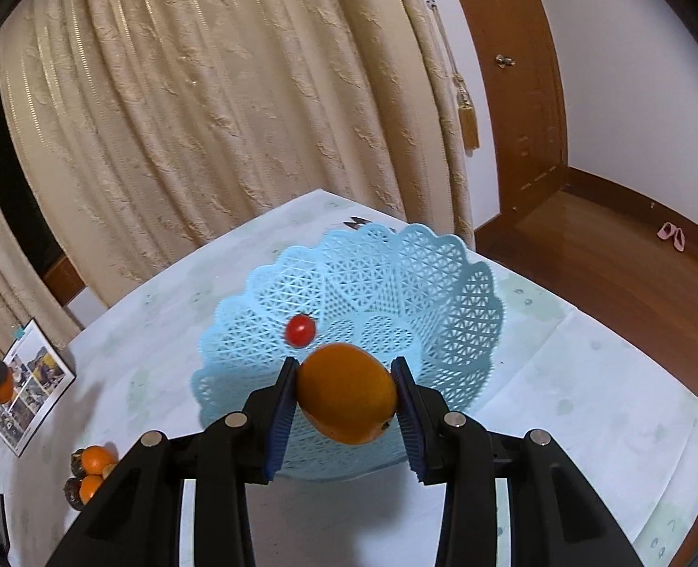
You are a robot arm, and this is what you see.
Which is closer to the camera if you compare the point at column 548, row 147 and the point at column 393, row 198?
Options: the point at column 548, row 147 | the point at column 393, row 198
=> the point at column 393, row 198
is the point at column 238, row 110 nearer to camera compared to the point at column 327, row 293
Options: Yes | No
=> No
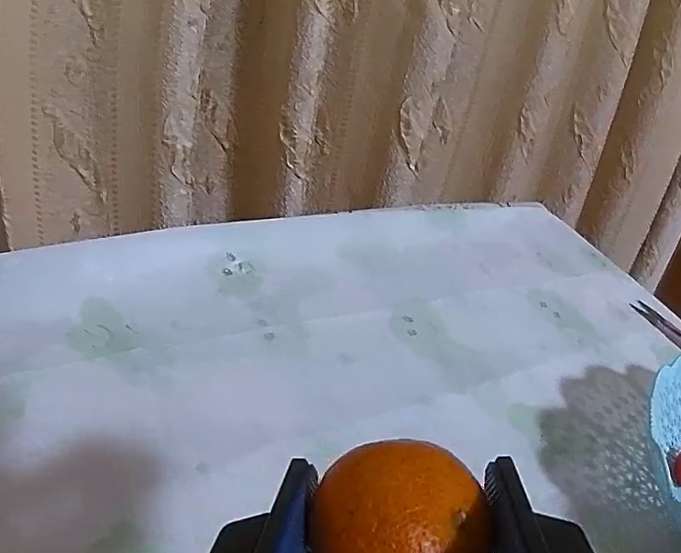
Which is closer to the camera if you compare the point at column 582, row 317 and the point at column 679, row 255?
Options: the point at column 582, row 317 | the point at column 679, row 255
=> the point at column 582, row 317
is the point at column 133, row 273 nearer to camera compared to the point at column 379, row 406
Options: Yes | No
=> No
